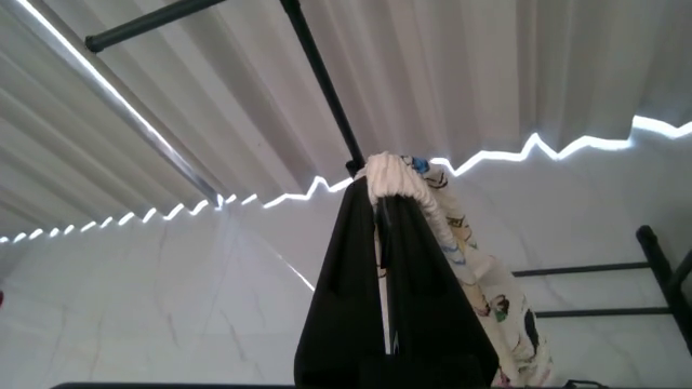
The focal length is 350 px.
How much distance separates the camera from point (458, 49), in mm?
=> The depth is 1084 millimeters.
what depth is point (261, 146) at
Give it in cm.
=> It's roughly 149.0 centimeters from the lens.
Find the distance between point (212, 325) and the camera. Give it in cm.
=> 153.4 centimeters or so.
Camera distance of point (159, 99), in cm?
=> 134.6 centimeters.
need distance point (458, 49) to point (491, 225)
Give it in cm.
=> About 65.3 centimeters.
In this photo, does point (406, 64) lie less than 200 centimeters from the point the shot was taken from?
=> Yes.
